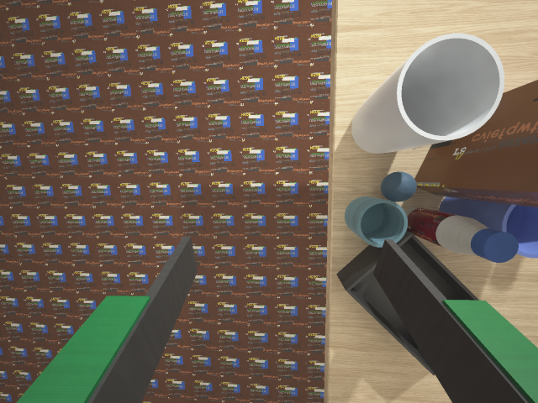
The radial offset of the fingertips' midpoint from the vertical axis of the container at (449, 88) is 18 cm.
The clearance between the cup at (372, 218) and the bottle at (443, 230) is 2 cm.
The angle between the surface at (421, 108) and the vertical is 3 degrees.
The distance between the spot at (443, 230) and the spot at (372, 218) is 9 cm.
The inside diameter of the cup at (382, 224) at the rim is 5 cm.
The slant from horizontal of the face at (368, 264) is 89 degrees.
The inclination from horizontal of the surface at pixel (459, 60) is 90 degrees.
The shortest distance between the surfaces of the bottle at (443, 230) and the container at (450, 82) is 9 cm.
